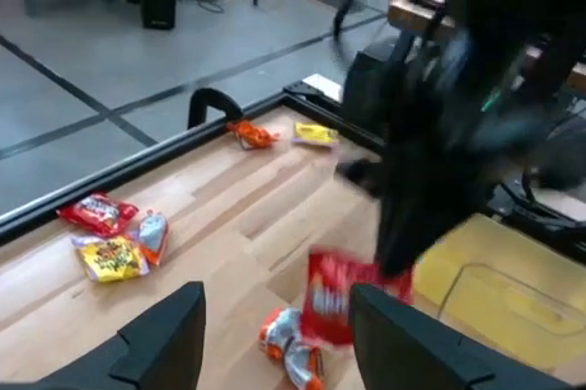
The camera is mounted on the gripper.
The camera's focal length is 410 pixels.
From the end effector fingertips to the red candy packet at (102, 215) it is 41.4 cm.
The separation between the fingertips and the yellow tray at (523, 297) measures 40.0 cm.
